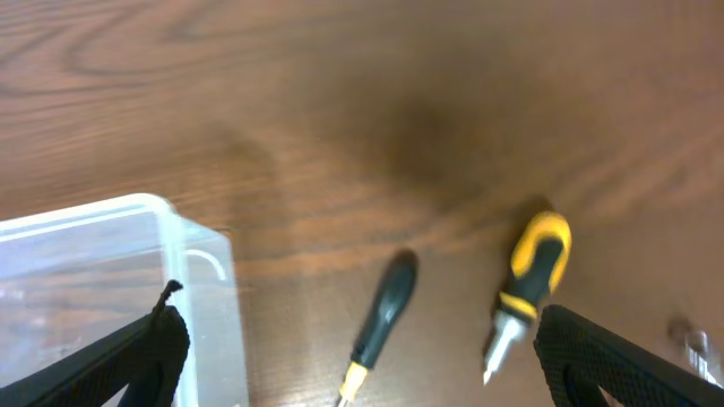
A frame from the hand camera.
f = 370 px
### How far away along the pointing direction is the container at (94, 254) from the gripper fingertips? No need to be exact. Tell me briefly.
Approximately 173 millimeters.

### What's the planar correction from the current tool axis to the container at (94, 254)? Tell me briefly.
Go 212 millimeters to the left and 88 millimeters down.

